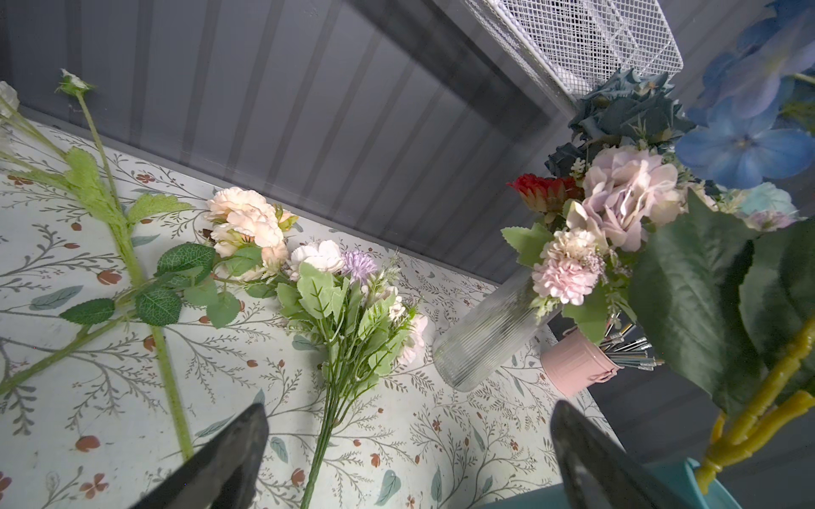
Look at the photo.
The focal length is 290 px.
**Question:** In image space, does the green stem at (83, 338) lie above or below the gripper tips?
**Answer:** above

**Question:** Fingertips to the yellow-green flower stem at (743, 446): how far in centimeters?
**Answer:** roughly 20.9 centimetres

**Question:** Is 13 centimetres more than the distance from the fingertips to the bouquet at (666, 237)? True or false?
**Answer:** false

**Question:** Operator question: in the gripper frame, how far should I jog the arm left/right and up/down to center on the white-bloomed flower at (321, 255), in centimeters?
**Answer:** 8.9 centimetres left / 4.7 centimetres down

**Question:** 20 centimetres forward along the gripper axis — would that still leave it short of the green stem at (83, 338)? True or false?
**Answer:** false

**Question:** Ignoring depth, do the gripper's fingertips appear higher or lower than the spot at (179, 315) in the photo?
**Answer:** lower

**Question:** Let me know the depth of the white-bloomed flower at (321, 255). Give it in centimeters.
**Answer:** roughly 29.6 centimetres

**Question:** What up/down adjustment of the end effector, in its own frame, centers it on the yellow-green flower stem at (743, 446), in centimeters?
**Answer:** 7.7 centimetres down

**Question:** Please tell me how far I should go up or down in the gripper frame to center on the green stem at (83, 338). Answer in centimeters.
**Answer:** 6.7 centimetres down

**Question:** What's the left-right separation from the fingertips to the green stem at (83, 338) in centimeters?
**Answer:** 25.2 centimetres left

